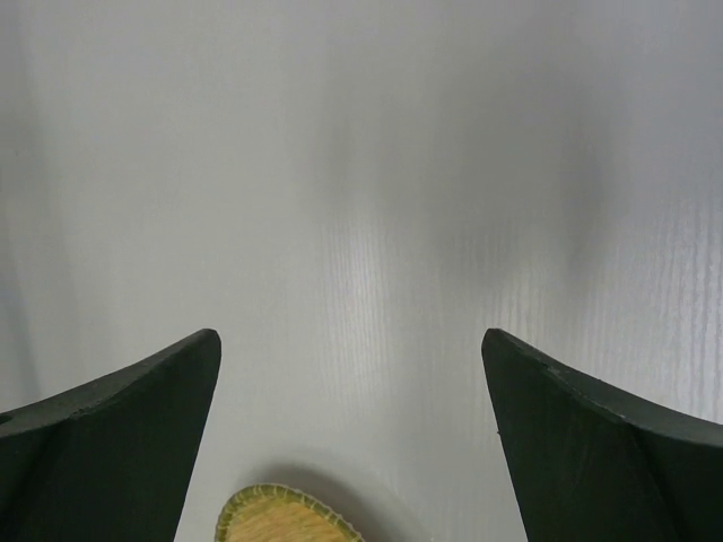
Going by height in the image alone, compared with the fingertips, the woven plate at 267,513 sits lower.
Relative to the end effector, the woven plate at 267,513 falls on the left.
